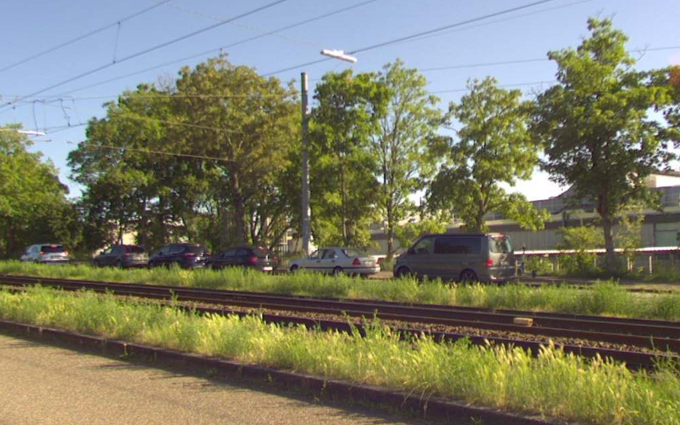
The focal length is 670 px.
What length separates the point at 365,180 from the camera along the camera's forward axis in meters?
36.7

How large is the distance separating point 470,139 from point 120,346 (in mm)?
28038

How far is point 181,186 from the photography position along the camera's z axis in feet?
168

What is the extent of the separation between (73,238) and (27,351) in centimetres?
5936

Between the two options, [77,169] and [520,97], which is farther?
[77,169]

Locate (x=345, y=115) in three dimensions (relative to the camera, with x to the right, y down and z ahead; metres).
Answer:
(0.32, -5.14, 36.71)

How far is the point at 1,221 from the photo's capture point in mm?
67102

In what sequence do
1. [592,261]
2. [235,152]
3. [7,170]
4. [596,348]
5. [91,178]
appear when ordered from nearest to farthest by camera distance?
[596,348]
[592,261]
[235,152]
[91,178]
[7,170]

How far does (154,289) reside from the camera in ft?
74.6

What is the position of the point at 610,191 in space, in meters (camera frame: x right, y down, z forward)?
(10.71, -0.80, 25.86)

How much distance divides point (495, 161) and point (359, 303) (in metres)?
19.3

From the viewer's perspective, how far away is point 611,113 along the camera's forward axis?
22672 mm

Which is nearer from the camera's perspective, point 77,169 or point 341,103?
point 341,103

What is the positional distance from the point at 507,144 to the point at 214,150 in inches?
760

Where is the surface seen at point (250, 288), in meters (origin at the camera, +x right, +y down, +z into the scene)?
(-2.67, 2.23, 20.24)

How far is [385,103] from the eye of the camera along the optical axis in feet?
123

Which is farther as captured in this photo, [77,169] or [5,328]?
[77,169]

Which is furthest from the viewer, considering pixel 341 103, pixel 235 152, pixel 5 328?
pixel 235 152

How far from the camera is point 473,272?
75.3ft

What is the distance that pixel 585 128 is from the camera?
935 inches

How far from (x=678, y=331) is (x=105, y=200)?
179 feet

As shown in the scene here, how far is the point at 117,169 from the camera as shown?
49.3 m

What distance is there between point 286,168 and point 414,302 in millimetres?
35316
